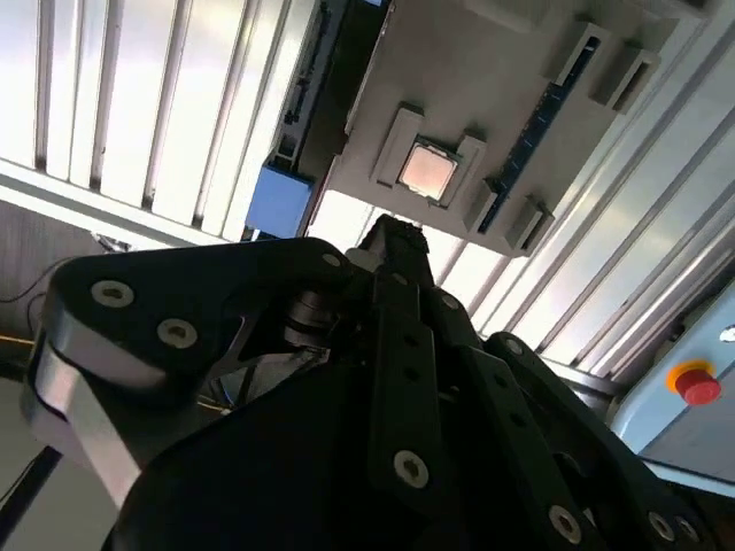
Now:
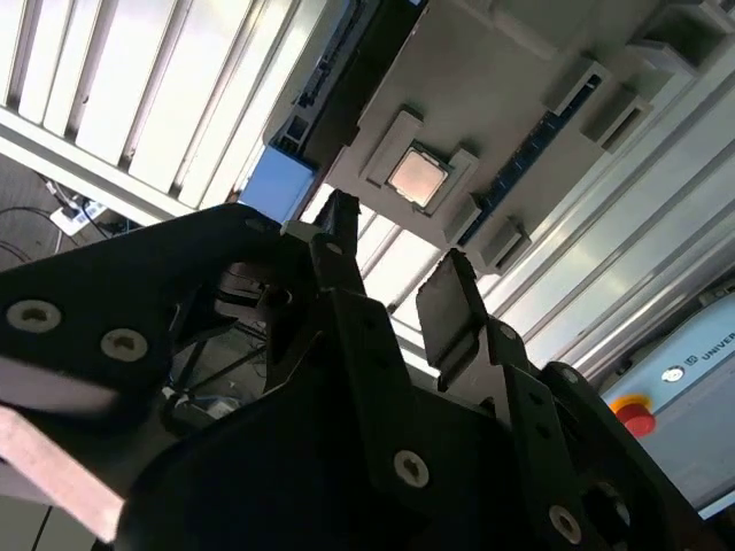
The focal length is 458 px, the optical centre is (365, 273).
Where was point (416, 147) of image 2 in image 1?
[421, 142]
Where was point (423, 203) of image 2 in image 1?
[437, 196]
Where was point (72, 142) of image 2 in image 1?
[98, 192]
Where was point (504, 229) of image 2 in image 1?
[525, 208]
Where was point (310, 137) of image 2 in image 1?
[302, 152]
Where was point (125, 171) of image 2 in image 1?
[149, 211]
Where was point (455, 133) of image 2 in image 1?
[458, 121]
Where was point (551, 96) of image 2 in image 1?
[550, 67]
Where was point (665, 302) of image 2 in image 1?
[711, 259]
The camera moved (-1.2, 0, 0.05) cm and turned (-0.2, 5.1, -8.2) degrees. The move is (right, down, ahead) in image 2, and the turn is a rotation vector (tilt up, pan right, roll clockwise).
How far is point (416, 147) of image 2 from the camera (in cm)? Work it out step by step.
Same point in image 1: (421, 142)
Lens distortion: small
Without the rotation = (421, 142) rotated by (0.2, -5.1, 8.2) degrees = (398, 148)
Parallax in x = 398 - 416 = -18 px
Pixels from centre = 398 - 365 = 33 px
Depth = (focal length × move right - pixels from centre × move ahead) / parallax = (458 × (-1.2) - 33 × 0.05) / (-18) = (-549.6 - 1.65) / (-18) = -551.25 / (-18) = 30.6 cm
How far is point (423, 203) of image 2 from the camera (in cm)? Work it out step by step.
Same point in image 1: (437, 196)
Lens distortion: small
Without the rotation = (437, 196) rotated by (0.2, -5.1, 8.2) degrees = (406, 203)
Parallax in x = 406 - 423 = -17 px
Pixels from centre = 406 - 365 = 41 px
Depth = (focal length × move right - pixels from centre × move ahead) / parallax = (458 × (-1.2) - 41 × 0.05) / (-17) = (-549.6 - 2.05) / (-17) = -551.65 / (-17) = 32.4 cm
